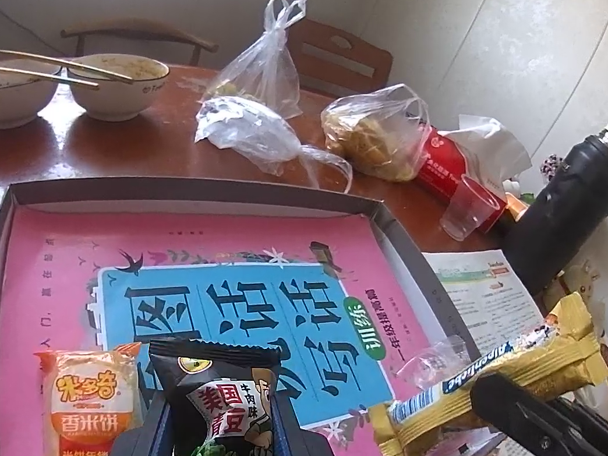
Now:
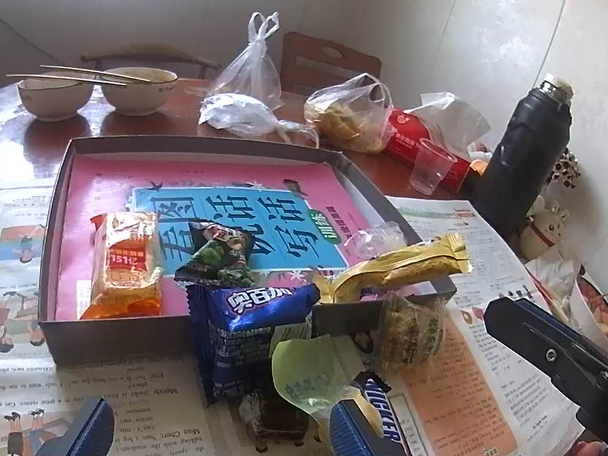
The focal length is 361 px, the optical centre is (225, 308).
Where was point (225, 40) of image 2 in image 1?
[224, 19]
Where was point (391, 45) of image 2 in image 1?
[406, 41]
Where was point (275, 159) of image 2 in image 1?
[299, 209]
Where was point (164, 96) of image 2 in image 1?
[150, 97]
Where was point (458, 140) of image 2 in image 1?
[494, 174]
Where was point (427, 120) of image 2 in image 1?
[465, 147]
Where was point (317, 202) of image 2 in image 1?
[355, 283]
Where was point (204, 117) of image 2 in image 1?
[202, 132]
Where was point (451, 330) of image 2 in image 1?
out of view
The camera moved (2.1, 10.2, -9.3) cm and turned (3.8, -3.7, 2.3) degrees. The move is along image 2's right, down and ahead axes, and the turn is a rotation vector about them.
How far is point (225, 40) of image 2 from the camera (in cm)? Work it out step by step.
Match in image 1: (224, 19)
Lens distortion: too large to triangulate
Depth ≈ 108.8 cm
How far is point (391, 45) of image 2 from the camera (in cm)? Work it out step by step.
Match in image 1: (406, 41)
Lens distortion: too large to triangulate
Depth ≈ 98.5 cm
